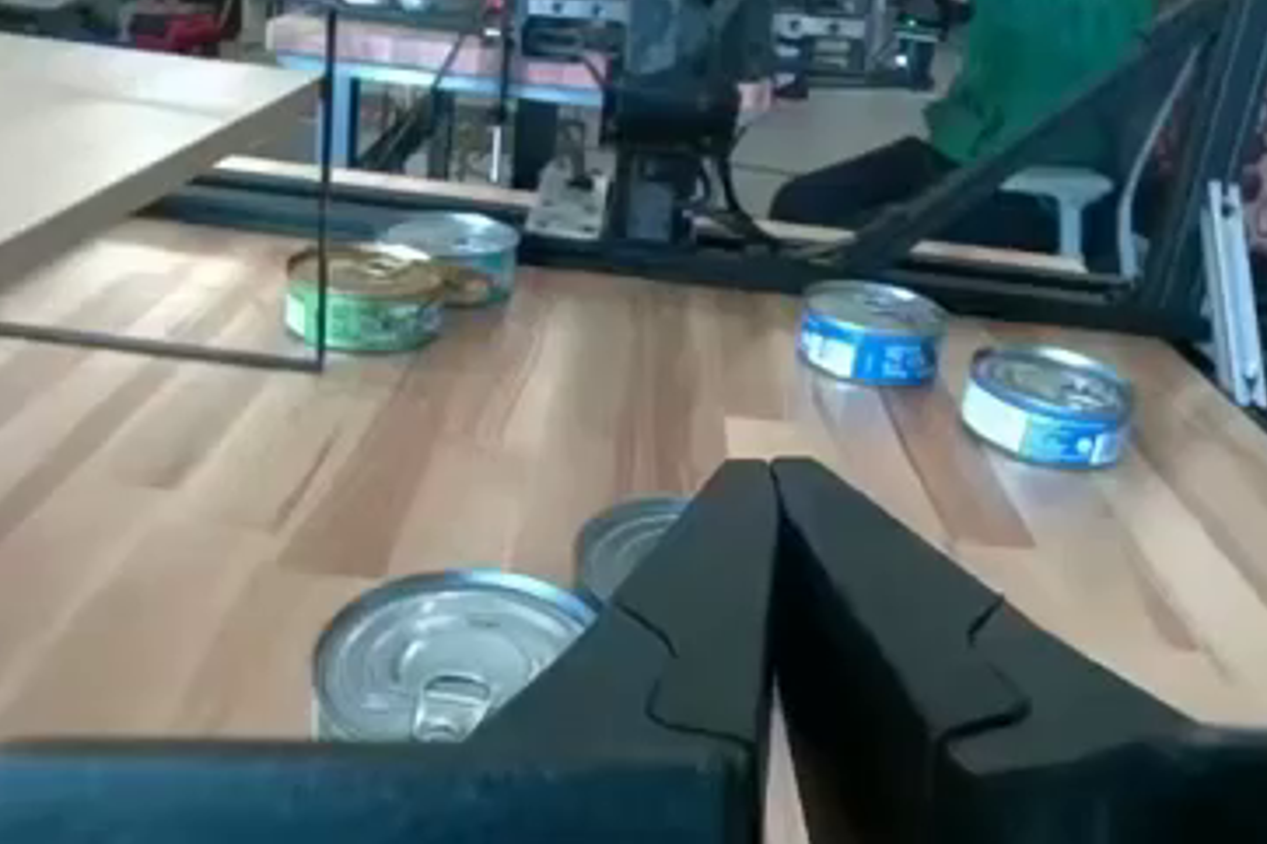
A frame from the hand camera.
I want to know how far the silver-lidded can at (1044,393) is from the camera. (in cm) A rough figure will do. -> 58
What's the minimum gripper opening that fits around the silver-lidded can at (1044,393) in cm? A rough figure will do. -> 8
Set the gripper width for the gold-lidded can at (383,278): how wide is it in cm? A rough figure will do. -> 8
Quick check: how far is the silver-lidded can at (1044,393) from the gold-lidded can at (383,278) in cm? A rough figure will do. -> 35
